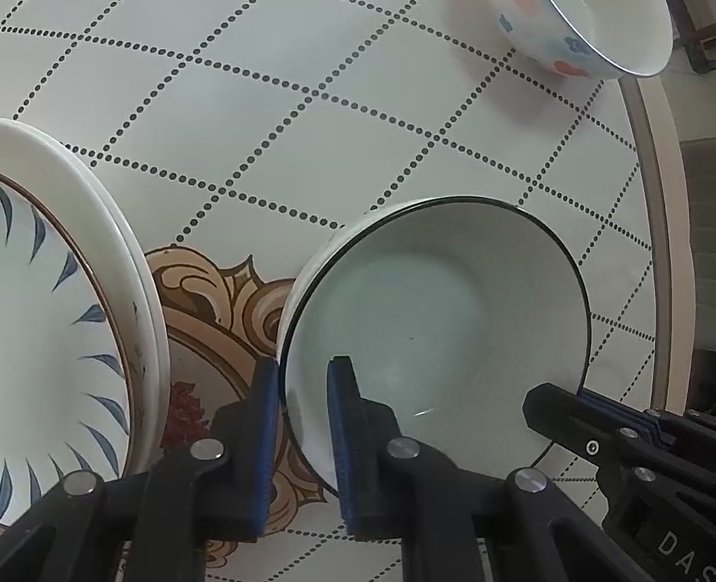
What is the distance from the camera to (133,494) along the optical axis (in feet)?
0.217

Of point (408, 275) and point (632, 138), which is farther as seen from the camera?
point (632, 138)

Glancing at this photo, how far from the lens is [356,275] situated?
0.528ft

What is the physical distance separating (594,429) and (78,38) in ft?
0.909

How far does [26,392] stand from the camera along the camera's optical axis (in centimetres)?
14.6

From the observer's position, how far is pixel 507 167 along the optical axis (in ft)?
0.661

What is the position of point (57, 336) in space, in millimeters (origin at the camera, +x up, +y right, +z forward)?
(-22, -127, 144)

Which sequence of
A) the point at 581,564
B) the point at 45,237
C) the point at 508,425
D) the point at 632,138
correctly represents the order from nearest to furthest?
the point at 581,564
the point at 45,237
the point at 508,425
the point at 632,138

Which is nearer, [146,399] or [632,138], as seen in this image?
[146,399]

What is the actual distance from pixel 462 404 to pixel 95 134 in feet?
0.679

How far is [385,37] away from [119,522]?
21.3 cm

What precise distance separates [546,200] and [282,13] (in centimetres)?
16.8

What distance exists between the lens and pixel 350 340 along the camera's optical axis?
16.6 cm

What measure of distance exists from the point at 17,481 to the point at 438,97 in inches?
11.56

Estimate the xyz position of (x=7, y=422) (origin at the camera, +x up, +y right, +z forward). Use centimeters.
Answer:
(-7.1, -17.0, 14.5)

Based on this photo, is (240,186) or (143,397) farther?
(240,186)

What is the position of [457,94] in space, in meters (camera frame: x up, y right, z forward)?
(0.097, 0.053, 0.190)

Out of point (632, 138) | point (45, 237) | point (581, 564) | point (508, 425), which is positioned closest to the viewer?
point (581, 564)

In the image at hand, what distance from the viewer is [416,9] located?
17.8 centimetres

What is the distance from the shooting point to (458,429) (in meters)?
0.170

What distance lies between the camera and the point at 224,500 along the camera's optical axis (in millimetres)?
69

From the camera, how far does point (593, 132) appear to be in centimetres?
21.2

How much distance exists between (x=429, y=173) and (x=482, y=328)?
77 mm
